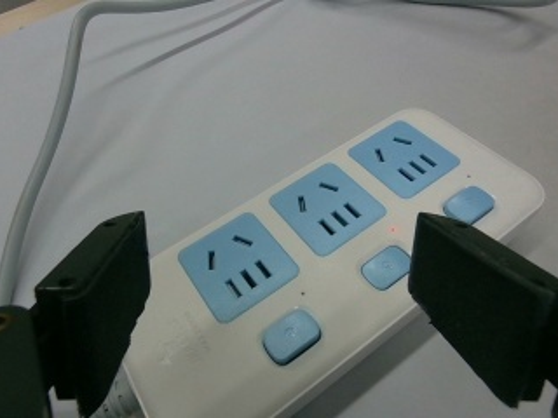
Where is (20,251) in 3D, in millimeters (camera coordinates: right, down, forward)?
(-128, 21, 177)

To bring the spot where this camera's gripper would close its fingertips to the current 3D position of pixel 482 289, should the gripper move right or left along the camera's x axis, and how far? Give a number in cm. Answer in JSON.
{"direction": "right", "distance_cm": 3.9}

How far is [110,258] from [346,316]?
83 millimetres

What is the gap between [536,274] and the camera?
0.070 m

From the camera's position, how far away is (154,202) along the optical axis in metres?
0.192

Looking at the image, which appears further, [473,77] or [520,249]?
[473,77]

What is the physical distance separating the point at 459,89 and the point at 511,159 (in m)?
0.058

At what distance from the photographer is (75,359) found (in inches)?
2.48

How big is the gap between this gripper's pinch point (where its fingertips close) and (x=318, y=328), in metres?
0.036

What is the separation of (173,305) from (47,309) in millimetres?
71

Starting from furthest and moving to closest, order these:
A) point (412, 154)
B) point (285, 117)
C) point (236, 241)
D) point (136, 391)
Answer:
point (285, 117)
point (412, 154)
point (236, 241)
point (136, 391)

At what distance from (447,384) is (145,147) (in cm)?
18.7

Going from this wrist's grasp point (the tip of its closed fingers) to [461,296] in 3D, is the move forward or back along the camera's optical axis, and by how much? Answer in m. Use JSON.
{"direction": "back", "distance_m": 0.032}

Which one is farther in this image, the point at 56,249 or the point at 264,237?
the point at 56,249

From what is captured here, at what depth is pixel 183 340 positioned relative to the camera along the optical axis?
123mm

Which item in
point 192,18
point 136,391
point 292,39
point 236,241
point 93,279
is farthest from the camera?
point 192,18

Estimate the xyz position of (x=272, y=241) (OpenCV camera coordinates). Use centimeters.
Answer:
(-0.3, 1.2, 14.4)

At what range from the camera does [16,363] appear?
0.050 m

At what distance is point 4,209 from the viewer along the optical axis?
193 millimetres

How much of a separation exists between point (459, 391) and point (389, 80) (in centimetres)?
17.8

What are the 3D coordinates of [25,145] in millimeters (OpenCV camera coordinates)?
(-157, -40, 222)

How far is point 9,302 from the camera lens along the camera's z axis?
0.162 meters

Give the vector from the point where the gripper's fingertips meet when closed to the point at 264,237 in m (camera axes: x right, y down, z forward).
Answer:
(-0.006, 0.003, 0.031)

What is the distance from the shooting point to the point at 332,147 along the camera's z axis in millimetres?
210

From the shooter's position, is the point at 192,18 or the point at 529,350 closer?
the point at 529,350

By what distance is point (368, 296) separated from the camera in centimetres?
13.1

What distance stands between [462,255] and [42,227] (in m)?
0.191
